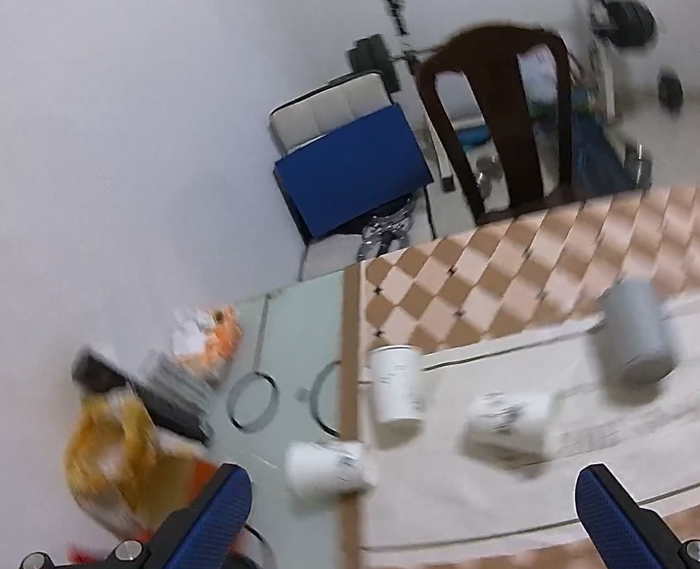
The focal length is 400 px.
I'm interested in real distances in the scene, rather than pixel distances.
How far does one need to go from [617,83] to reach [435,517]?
2387mm

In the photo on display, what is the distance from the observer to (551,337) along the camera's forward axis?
442 millimetres

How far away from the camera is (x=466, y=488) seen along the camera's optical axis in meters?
0.375

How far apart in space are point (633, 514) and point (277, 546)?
0.494 metres

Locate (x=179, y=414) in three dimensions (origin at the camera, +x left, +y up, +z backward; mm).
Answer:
(254, -176, -516)

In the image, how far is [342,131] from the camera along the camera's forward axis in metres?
1.126

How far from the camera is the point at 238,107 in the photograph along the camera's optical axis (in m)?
1.001

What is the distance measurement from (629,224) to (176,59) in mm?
982

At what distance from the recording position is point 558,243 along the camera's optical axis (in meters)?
0.528

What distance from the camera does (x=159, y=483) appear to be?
43.0cm

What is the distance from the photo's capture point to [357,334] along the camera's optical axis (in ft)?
1.941

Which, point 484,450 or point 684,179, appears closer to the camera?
point 484,450

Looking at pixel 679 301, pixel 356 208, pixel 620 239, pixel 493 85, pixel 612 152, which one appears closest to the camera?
pixel 679 301

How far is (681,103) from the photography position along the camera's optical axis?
58.29 inches

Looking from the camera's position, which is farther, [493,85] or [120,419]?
[493,85]

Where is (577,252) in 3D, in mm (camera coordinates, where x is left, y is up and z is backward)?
(-323, 57, -503)

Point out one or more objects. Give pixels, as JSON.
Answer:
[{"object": "glass table", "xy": [293, 327]}]

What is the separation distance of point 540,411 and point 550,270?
0.241 meters
